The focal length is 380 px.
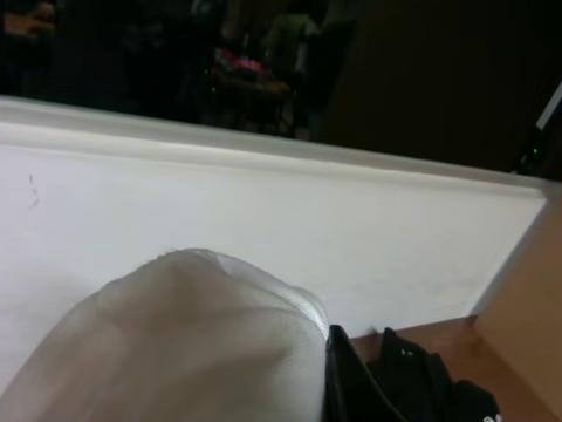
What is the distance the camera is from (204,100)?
490mm

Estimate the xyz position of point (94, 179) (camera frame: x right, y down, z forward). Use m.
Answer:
(-0.187, -0.031, 0.397)

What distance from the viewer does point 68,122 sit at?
0.373 m

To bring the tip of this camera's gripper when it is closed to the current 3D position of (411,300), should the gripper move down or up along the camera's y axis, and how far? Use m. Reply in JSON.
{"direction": "down", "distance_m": 0.155}

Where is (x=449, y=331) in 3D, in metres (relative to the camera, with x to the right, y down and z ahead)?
(0.400, 0.286, 0.871)

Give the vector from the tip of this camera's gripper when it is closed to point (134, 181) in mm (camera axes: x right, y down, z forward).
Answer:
(-161, -65, 319)

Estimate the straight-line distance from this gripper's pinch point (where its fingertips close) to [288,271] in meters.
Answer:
0.490

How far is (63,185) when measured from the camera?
38.9cm

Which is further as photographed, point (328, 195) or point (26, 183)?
point (328, 195)

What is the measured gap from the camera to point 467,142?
2.413ft

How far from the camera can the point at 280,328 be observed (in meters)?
0.080

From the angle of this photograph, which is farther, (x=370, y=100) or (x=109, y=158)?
(x=370, y=100)

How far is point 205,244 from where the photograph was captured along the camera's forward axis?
494mm

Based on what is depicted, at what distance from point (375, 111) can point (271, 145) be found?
8.75 inches

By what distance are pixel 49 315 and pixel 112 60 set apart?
0.301 metres

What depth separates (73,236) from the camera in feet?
1.380

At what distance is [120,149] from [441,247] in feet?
1.929

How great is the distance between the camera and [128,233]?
44.4cm

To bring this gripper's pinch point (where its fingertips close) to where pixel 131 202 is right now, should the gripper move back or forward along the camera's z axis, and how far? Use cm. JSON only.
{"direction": "forward", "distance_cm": 33.1}

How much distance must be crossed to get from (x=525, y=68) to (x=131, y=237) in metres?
0.750

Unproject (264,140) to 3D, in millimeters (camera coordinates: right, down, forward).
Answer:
(-20, -89, 483)

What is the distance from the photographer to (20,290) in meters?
0.431

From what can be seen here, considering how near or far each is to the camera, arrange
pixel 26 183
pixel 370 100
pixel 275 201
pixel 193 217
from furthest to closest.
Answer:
1. pixel 370 100
2. pixel 275 201
3. pixel 193 217
4. pixel 26 183

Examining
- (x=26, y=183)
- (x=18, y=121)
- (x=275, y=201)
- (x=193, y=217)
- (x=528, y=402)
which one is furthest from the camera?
(x=528, y=402)

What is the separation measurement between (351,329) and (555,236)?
47.4 centimetres

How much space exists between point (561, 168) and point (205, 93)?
73.3 cm

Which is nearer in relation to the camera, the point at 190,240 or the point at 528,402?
the point at 190,240
